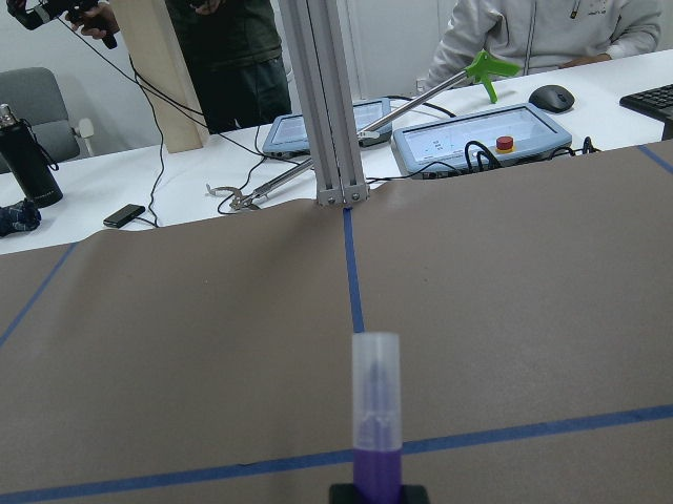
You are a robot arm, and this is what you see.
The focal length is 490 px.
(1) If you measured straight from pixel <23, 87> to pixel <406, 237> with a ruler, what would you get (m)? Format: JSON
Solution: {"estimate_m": 2.328}
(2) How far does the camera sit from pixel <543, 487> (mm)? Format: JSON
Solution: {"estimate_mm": 309}
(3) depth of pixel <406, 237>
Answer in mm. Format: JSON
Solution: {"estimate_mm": 568}
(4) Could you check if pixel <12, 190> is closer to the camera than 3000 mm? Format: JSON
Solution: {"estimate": true}
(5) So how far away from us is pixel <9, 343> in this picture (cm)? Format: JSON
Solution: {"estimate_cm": 53.3}
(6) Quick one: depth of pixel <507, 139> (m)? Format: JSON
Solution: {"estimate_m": 0.862}
